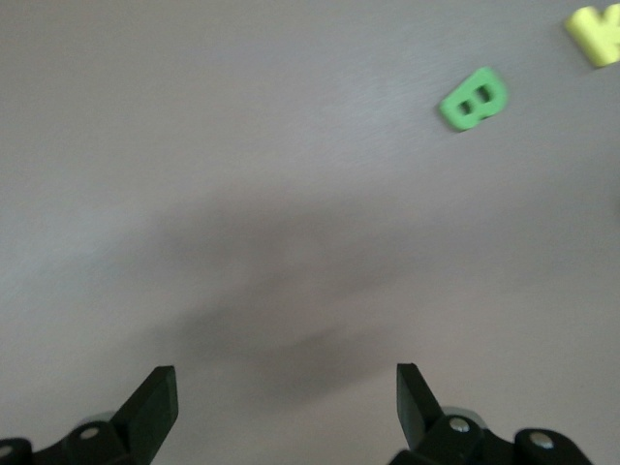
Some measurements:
Input: Does the right side of the frame lie nearer to the yellow letter @ (593, 29) than the left side does?
Output: Yes.
Input: Which side of the yellow letter @ (593, 29) is the midpoint between the green letter @ (480, 97) and the yellow letter @ (593, 29), right or left?
Output: Left.
Input: Scanning the camera image from right to left, does the green letter @ (480, 97) show up earlier than the gripper?
Output: Yes.
